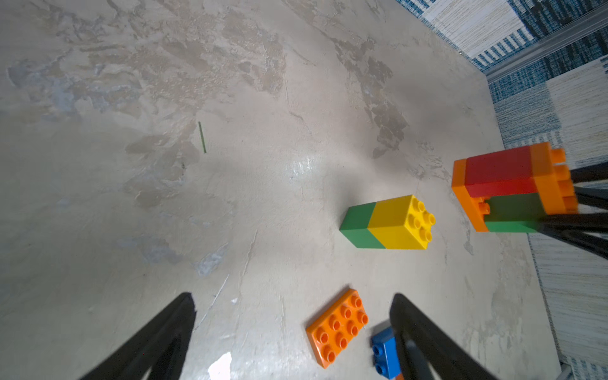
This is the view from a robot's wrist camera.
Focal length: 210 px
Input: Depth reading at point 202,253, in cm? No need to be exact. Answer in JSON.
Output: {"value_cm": 16}
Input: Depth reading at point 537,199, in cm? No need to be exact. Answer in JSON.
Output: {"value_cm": 18}
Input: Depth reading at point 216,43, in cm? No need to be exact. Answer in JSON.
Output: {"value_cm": 21}
